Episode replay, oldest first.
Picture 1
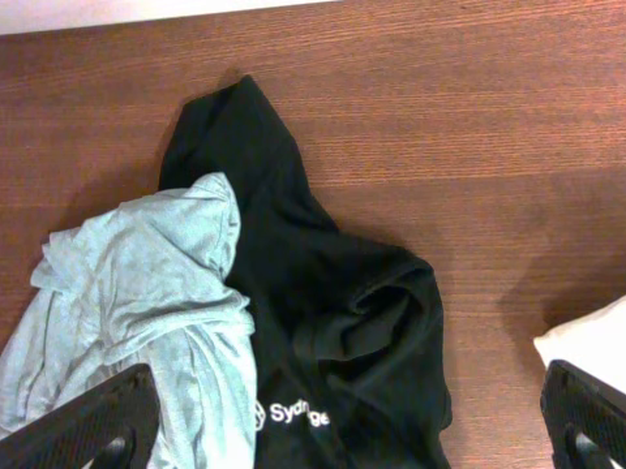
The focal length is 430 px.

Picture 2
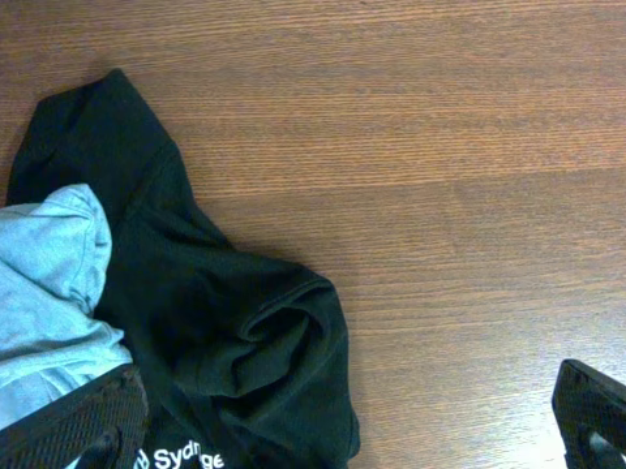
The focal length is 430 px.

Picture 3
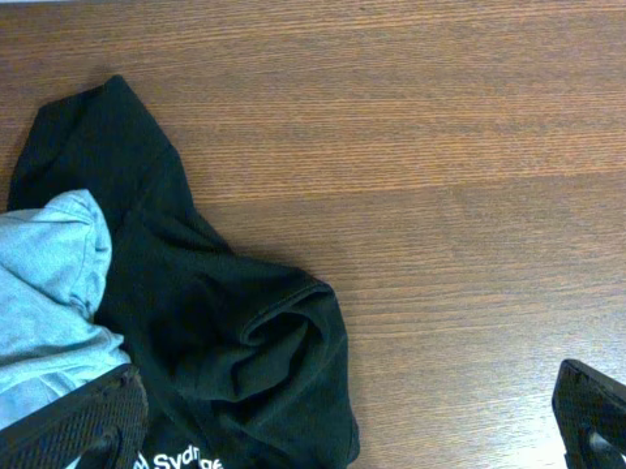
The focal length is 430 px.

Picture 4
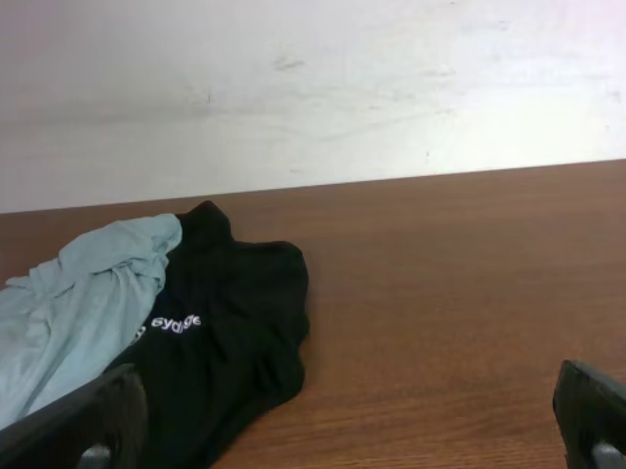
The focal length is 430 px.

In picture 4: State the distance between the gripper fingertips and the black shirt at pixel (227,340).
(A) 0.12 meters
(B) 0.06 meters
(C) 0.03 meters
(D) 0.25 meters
D

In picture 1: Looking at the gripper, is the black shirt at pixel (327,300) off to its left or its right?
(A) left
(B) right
A

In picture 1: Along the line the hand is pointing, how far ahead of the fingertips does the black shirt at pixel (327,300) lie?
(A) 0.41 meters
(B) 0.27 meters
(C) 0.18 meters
C

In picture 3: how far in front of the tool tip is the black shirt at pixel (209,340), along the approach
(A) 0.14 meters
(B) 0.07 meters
A

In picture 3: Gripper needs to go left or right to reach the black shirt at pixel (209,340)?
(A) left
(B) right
A

